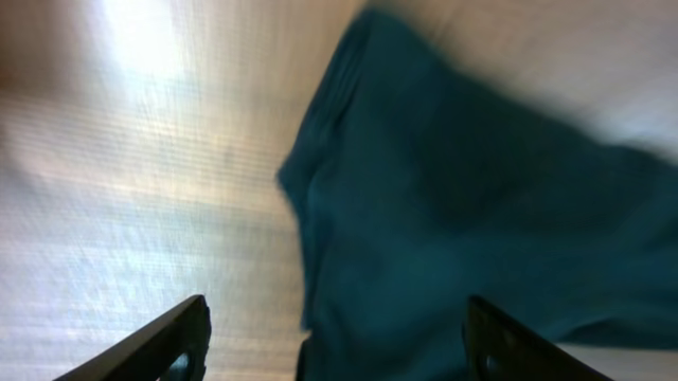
How far does the spot at (476,73) lie from the point of view of this shot?

145 mm

i need the depth for the spot at (284,44)

136 mm

Estimate how far from the lens the spot at (160,259) is.

158 mm

depth of the spot at (81,221)

150 mm

